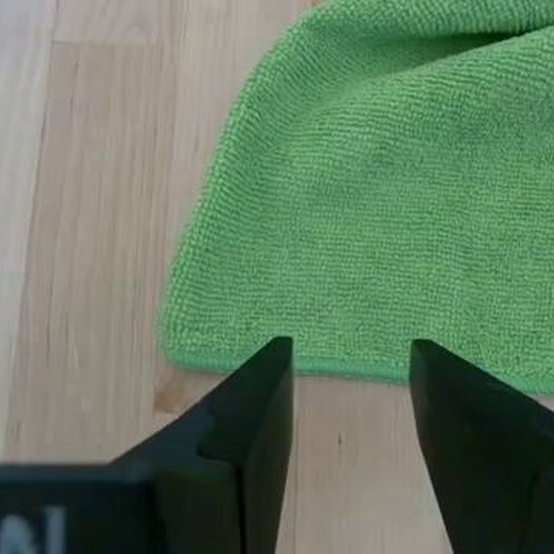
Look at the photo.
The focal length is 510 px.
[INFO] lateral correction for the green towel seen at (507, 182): Right.
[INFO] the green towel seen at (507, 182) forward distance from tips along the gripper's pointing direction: 2.9 inches.
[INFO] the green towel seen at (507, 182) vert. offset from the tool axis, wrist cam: Up by 1.0 inches.
